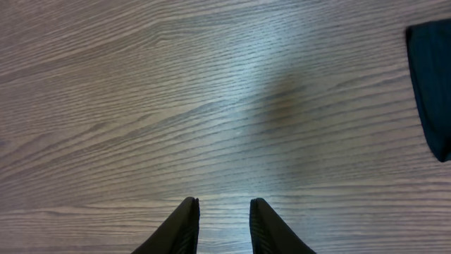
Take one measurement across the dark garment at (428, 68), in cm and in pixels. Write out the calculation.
Real size: about 12.1 cm
Edges: (428, 22), (428, 144)
Size in the image = 144 - 22 = 122 px
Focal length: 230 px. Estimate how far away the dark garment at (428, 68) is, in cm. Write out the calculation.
Distance from the camera = focal length * real size / size in the image = 230 * 12.1 / 122 = 22.8 cm
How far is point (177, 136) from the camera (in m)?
0.293
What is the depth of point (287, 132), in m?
0.264
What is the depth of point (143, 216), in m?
0.336
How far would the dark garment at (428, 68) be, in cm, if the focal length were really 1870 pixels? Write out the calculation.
Distance from the camera = focal length * real size / size in the image = 1870 * 12.1 / 122 = 185.5 cm
